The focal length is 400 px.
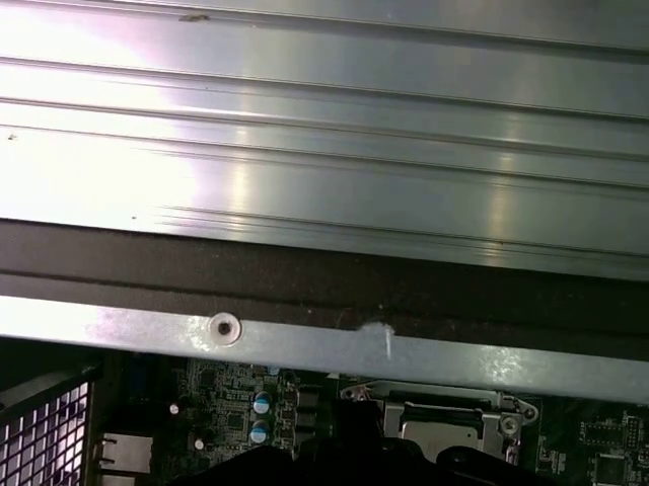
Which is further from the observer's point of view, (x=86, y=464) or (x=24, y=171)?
(x=24, y=171)

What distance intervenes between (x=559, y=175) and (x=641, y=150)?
49mm

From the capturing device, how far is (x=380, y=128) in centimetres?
23.5

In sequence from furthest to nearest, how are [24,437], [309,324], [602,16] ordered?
[602,16] > [24,437] > [309,324]

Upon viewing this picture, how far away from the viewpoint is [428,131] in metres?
0.23

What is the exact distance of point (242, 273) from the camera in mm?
61

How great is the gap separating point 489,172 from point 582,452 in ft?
0.52

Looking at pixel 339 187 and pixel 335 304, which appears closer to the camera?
pixel 335 304

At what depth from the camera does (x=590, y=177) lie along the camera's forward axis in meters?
0.23

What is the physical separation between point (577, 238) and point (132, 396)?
25.9cm

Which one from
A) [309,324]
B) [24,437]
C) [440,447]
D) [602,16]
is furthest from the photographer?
[602,16]

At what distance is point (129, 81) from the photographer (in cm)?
23.5

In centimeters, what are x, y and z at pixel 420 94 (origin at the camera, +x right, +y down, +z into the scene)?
(5.6, -9.0, 23.2)

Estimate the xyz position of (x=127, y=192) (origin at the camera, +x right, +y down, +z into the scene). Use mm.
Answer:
(-118, -34, 240)

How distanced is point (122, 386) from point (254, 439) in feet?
0.23

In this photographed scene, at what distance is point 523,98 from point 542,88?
0.01 metres

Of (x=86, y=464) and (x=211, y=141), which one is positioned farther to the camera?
(x=211, y=141)

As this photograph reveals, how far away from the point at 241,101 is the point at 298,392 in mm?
167

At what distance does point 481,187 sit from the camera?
0.23 m

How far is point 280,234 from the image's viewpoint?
0.794ft

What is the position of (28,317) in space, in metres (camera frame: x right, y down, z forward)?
(-0.046, 0.011, 0.062)

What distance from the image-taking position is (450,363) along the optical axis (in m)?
0.06

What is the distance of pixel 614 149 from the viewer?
0.23m
